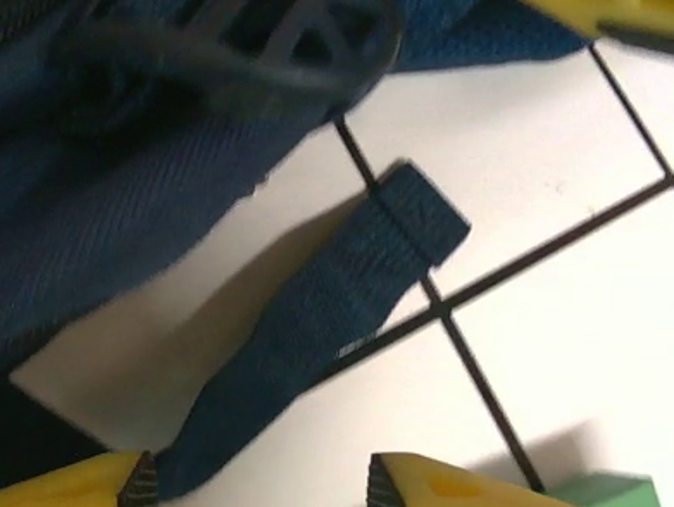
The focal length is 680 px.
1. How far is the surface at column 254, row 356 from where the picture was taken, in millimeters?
Around 147mm
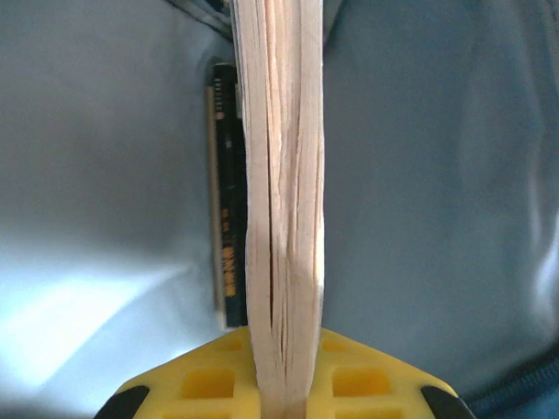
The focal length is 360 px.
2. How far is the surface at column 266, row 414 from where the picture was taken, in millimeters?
Around 64mm
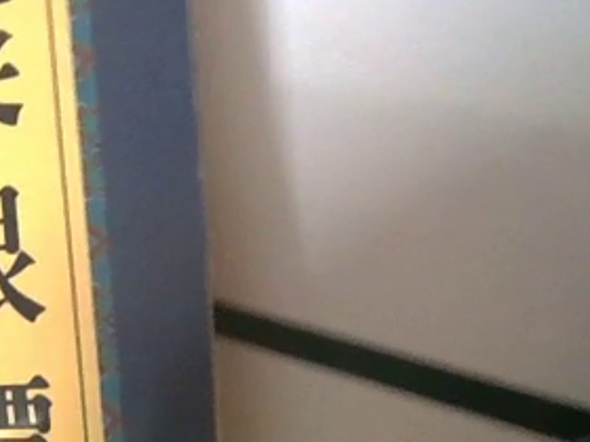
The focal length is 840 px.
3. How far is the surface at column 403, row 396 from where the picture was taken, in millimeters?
Around 87mm
